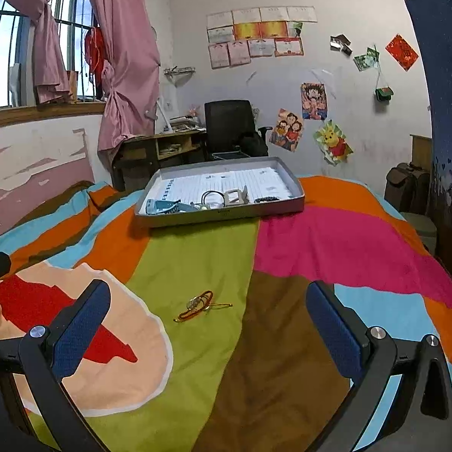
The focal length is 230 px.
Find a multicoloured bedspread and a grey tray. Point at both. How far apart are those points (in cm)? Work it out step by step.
Multicoloured bedspread: pixel (247, 376), depth ≈ 21.3 cm
Grey tray: pixel (293, 204), depth ≈ 42.5 cm
Difference in the image plane ≈ 23.5 cm
Depth difference = 42.5 − 21.3 = 21.2 cm
Distance = √(difference in the image plane² + depth difference²) = √(23.5² + 21.2²) = 31.6 cm
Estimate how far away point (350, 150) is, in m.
1.876
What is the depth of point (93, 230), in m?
0.598
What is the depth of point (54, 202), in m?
0.992
